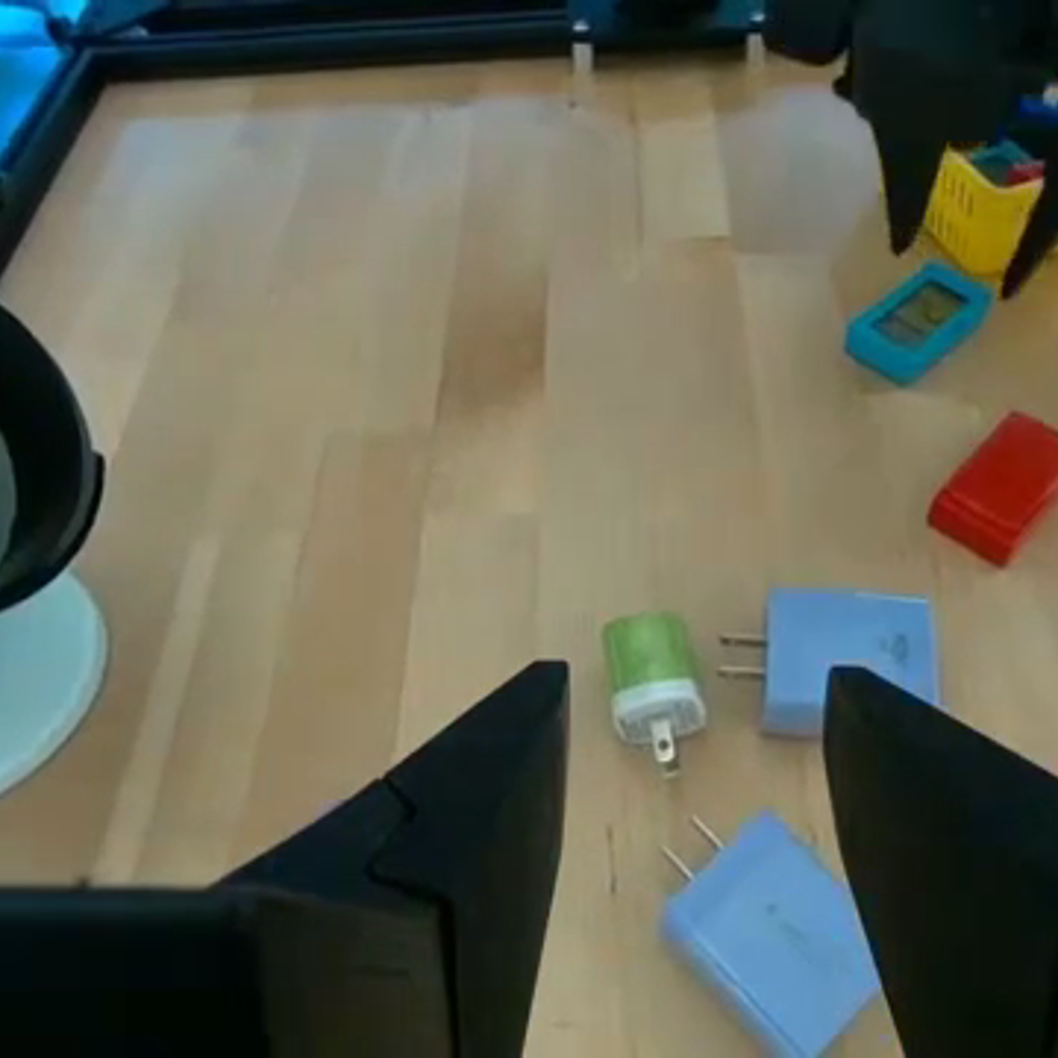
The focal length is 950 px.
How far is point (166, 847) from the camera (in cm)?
31.1
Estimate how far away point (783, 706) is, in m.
0.306
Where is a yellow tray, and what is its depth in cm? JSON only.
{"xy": [980, 210], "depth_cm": 41.9}
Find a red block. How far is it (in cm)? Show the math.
Position in the image: (1003, 489)
Edges: (972, 456), (1042, 514)
Size in the image = √((1042 - 972)² + (514 - 456)²) = 91 px
Real size ≈ 3.4 cm
Depth = focal length · real size / size in the image = 950 · 3.4 / 91 = 35.5 cm
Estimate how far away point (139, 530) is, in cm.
39.0
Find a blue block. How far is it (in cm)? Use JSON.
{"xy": [762, 927], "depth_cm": 26.2}
